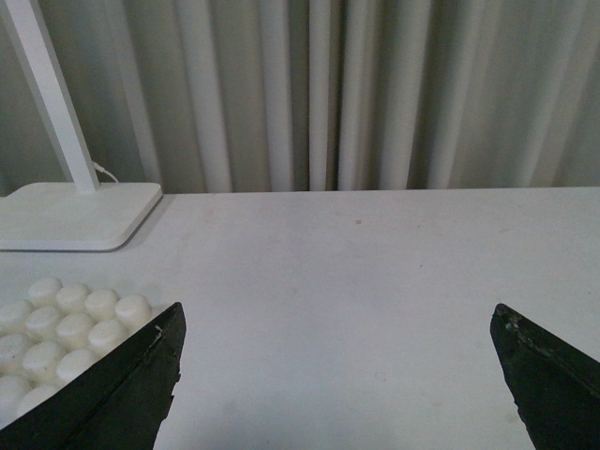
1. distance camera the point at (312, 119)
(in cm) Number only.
55.6
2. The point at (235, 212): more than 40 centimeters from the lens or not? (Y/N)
Y
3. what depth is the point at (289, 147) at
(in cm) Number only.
58.5
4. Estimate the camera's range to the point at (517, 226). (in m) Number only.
0.496
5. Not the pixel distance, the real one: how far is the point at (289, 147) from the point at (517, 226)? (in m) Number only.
0.343
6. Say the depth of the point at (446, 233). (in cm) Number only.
47.9
